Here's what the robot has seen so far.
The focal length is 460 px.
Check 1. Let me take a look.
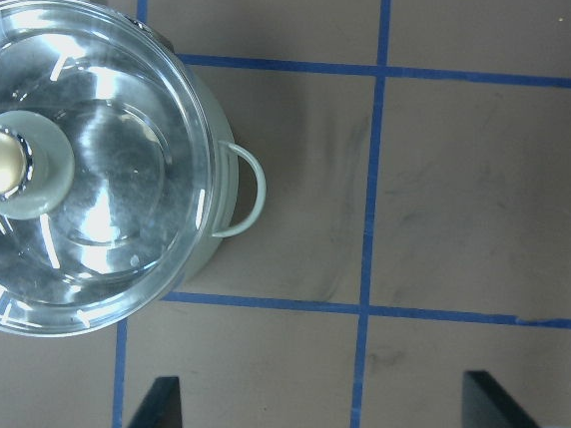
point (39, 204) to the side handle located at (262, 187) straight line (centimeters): 15
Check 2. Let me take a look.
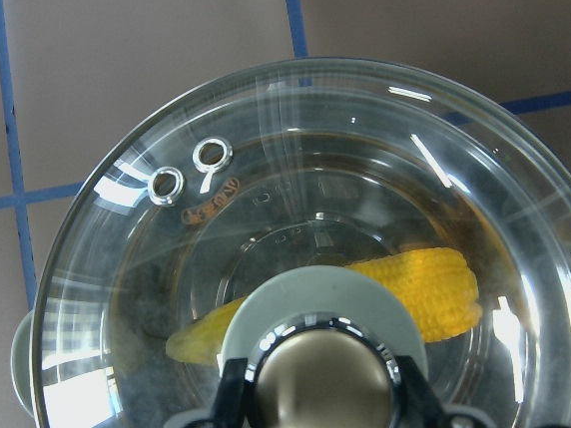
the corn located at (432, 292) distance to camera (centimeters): 23
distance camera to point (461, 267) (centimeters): 24
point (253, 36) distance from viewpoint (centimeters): 35
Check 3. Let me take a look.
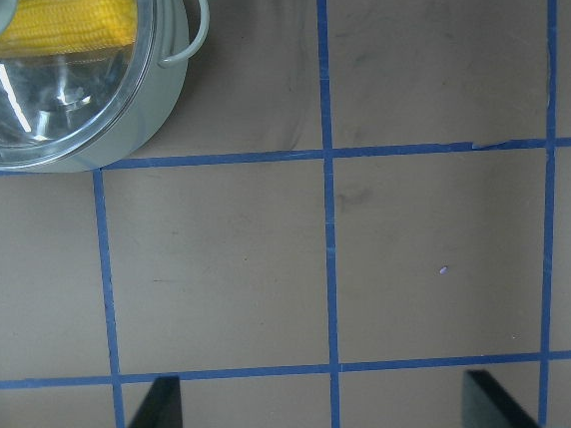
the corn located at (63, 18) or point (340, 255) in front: corn located at (63, 18)
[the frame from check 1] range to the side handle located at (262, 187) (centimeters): 36
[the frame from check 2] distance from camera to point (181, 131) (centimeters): 22
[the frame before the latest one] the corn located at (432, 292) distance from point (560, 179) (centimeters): 8
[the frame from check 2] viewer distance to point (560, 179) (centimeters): 19
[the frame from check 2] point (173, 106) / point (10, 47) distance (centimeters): 25
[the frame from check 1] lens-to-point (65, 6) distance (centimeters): 33
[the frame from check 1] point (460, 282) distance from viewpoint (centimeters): 47
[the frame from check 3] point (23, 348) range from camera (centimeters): 51
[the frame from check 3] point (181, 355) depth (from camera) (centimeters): 51
